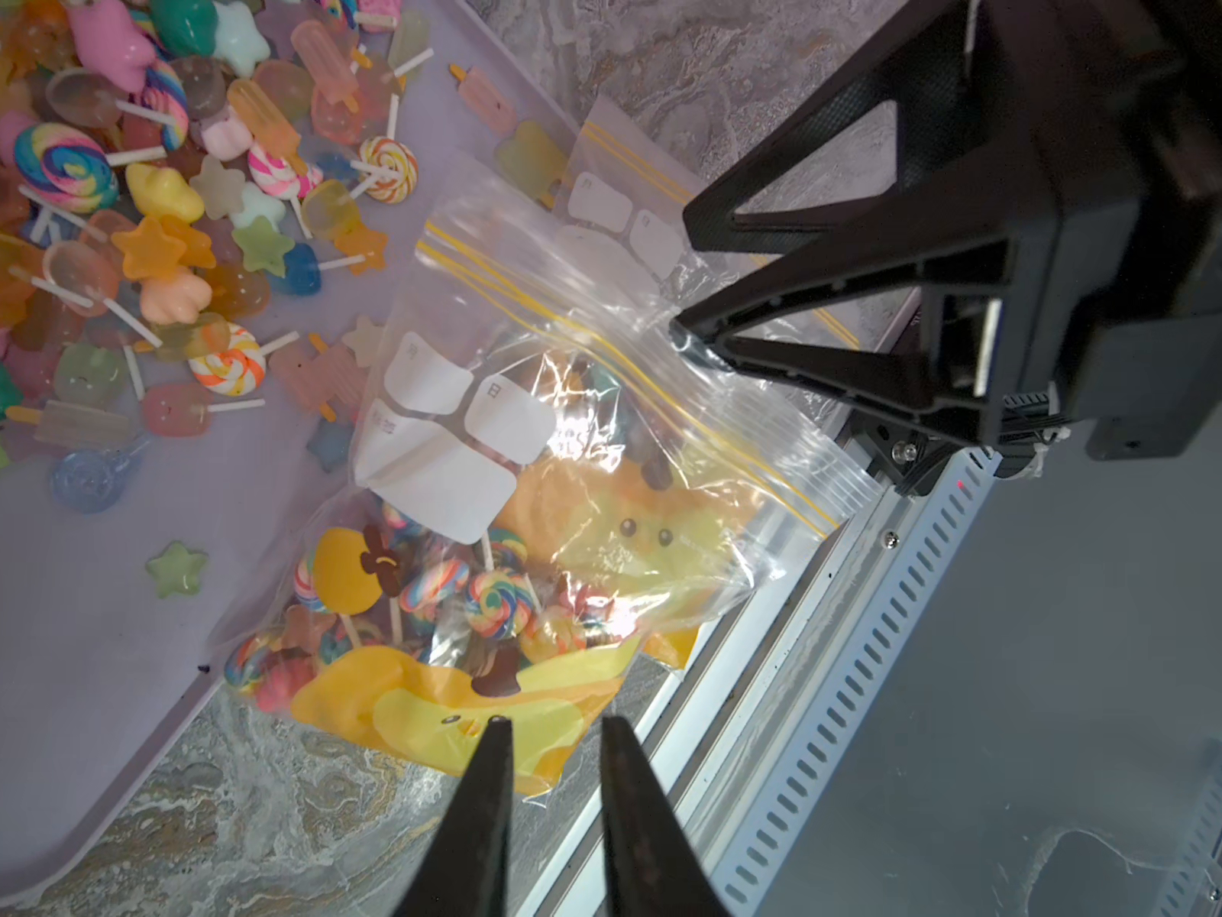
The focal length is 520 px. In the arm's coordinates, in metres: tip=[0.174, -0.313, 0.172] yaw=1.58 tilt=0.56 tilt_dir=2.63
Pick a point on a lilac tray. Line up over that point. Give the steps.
Lilac tray: at (17, 682)
Going straight down, the gripper lands at: (484, 606)
Offset right in the picture ~ -0.168 m
Offset up in the picture ~ -0.030 m
Picture right, in the arm's axes = (cos(yaw), sin(yaw)) = (cos(1.58), sin(1.58)) = (-0.009, 1.000)
Picture up, in the arm's axes = (-sin(yaw), cos(yaw)) = (-1.000, -0.009)
Move = offset right * picture right + offset up * picture up = -0.168 * (-0.009, 1.000) + (-0.030) * (-1.000, -0.009) = (0.032, -0.168) m
Goal = tip + move = (0.174, -0.313) + (0.032, -0.168) = (0.206, -0.481) m
Length of the move = sqrt(0.032**2 + (-0.168)**2) = 0.171 m
Lined up before moving (within 0.02 m)? 0.171 >= 0.02, so no
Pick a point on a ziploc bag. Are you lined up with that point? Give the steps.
Ziploc bag: at (588, 485)
Going straight down, the gripper lands at: (484, 606)
Offset right in the picture ~ 0.032 m
Offset up in the picture ~ 0.041 m
Picture right, in the arm's axes = (cos(yaw), sin(yaw)) = (cos(1.58), sin(1.58)) = (-0.009, 1.000)
Picture up, in the arm's axes = (-sin(yaw), cos(yaw)) = (-1.000, -0.009)
Move = offset right * picture right + offset up * picture up = 0.032 * (-0.009, 1.000) + 0.041 * (-1.000, -0.009) = (-0.041, 0.032) m
Goal = tip + move = (0.174, -0.313) + (-0.041, 0.032) = (0.133, -0.281) m
Length of the move = sqrt((-0.041)**2 + 0.032**2) = 0.052 m
Lined up (within 0.02 m)? 0.052 >= 0.02, so no
